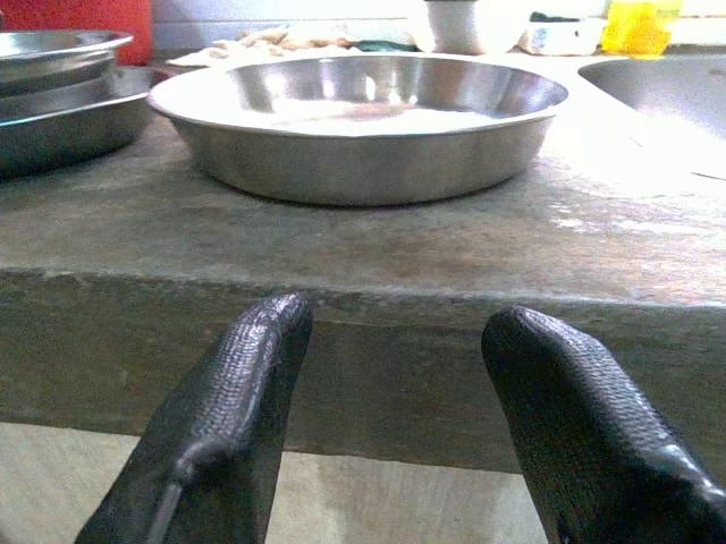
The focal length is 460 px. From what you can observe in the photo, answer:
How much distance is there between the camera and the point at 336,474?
0.220 metres

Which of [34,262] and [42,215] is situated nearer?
[34,262]

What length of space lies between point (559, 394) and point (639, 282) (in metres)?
0.073

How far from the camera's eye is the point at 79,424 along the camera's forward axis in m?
0.178

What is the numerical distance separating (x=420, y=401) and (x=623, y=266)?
7.3cm

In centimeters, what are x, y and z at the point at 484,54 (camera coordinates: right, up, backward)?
(13.1, 24.6, -52.2)

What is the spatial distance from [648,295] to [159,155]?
0.224 metres

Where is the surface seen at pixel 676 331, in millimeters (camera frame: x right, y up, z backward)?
(81, -16, -121)

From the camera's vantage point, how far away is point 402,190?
165mm

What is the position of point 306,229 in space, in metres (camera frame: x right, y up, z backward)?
(-0.022, 0.014, -0.159)

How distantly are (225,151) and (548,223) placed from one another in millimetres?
117

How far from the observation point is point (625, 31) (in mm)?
533

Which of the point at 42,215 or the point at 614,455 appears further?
the point at 42,215

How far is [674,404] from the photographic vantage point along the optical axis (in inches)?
5.27

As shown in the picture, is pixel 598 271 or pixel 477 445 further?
pixel 477 445

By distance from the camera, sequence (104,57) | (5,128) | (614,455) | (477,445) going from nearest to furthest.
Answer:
(614,455) → (477,445) → (5,128) → (104,57)

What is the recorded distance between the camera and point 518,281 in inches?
5.08

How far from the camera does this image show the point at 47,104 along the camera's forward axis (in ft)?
0.662

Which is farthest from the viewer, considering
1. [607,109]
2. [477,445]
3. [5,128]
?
[607,109]

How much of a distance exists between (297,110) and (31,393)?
195 millimetres

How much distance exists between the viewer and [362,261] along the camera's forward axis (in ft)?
0.459

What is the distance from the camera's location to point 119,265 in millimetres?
141

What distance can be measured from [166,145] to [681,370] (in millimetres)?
250
